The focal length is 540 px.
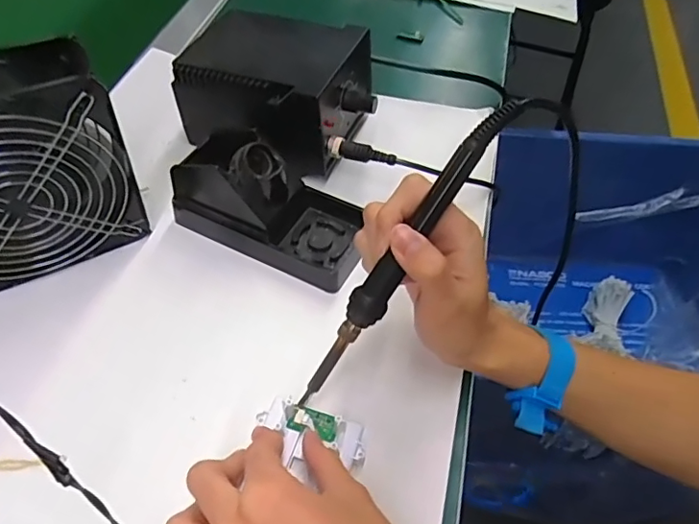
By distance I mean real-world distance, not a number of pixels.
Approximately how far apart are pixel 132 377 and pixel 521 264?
0.76 m

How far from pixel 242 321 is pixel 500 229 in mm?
638

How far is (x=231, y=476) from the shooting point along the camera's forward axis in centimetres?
28.1

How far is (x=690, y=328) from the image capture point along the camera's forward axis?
823mm

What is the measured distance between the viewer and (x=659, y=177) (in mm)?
805

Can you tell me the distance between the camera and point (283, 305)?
400 millimetres

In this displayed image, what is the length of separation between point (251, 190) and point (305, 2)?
41.8 centimetres

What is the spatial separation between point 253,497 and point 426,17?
59.4cm

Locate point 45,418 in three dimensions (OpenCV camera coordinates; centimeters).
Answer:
(-19.8, 10.2, 35.0)

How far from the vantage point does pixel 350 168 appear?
47.8cm

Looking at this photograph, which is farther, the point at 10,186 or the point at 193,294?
the point at 193,294

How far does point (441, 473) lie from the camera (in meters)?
0.32

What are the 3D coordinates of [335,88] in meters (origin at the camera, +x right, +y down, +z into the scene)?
(-0.012, -0.149, 0.462)

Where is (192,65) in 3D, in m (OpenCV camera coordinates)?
(-0.128, -0.160, 0.439)

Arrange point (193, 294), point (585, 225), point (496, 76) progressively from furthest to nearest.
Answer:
1. point (585, 225)
2. point (496, 76)
3. point (193, 294)

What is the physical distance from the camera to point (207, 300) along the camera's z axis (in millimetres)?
409

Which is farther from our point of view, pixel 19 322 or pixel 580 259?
pixel 580 259

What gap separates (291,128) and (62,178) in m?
0.18

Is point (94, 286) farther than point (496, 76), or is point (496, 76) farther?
point (496, 76)

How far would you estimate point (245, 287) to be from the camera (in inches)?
16.21

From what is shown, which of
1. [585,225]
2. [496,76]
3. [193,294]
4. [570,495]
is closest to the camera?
[193,294]

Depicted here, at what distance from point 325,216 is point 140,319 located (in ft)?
0.54

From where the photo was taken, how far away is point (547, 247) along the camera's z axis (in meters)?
0.94
